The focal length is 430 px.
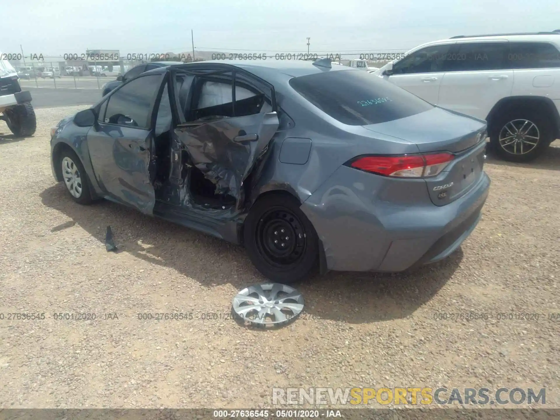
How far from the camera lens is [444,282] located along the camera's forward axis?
11.1ft

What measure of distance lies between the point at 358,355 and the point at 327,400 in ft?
1.31

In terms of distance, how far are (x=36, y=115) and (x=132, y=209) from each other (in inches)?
430

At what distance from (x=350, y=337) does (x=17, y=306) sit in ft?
8.14

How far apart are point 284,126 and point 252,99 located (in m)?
0.48

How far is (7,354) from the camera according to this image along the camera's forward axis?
2766 mm

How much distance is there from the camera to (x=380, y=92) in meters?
3.56

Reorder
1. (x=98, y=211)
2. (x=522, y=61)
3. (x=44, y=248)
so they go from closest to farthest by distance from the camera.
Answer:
(x=44, y=248), (x=98, y=211), (x=522, y=61)

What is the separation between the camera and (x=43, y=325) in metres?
3.03

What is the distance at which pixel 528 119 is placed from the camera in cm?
646

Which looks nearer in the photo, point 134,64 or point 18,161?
point 18,161

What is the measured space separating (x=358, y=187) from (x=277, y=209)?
2.30ft

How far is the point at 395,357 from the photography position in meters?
2.61

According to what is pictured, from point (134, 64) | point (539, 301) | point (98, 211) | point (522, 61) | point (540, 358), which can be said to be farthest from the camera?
point (134, 64)

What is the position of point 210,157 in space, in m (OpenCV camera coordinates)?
(-0.59, -0.45, 3.66)

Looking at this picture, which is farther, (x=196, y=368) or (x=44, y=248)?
(x=44, y=248)

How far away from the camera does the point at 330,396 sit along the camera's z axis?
7.74ft

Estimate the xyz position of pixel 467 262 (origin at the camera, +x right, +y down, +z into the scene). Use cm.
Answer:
(160, 45, 366)

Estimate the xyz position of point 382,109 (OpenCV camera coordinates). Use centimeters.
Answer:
(79, -77, 328)

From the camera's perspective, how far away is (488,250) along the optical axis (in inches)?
152

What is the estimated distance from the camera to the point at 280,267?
3357mm

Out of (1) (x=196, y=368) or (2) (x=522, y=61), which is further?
(2) (x=522, y=61)

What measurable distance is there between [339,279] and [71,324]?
6.60 ft
